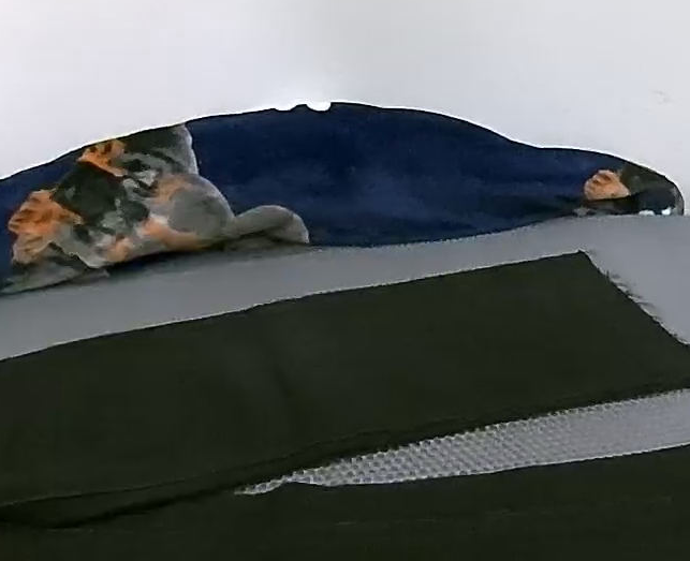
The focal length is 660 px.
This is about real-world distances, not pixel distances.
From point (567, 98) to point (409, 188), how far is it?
218 mm

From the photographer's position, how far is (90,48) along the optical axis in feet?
2.037

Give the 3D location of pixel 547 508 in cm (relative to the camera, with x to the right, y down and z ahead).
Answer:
(10.0, 10.9, 30.0)

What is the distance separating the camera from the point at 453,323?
46.7 centimetres

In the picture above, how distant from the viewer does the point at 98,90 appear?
25.15 inches

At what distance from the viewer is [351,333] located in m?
0.467

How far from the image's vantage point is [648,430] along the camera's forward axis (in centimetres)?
34.9

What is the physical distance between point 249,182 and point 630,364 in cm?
35.4

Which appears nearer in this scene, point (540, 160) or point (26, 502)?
point (26, 502)

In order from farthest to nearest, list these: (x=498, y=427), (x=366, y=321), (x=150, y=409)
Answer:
(x=366, y=321) > (x=150, y=409) > (x=498, y=427)

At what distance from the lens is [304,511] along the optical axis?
1.036 feet

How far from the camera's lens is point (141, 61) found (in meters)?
0.632

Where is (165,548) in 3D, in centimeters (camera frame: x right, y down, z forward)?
(-9.1, 12.9, 30.2)

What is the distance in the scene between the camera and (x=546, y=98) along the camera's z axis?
66.3 cm

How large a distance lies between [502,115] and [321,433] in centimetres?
43.5

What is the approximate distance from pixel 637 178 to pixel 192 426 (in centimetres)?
50.2

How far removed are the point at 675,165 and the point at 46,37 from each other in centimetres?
69.0

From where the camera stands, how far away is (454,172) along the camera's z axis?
24.02 inches

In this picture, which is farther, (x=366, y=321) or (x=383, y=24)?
(x=383, y=24)

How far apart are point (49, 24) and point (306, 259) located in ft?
1.224

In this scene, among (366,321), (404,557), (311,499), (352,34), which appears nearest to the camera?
(404,557)

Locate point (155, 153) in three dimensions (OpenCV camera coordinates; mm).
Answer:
(-175, -124, 599)

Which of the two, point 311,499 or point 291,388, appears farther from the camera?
point 291,388
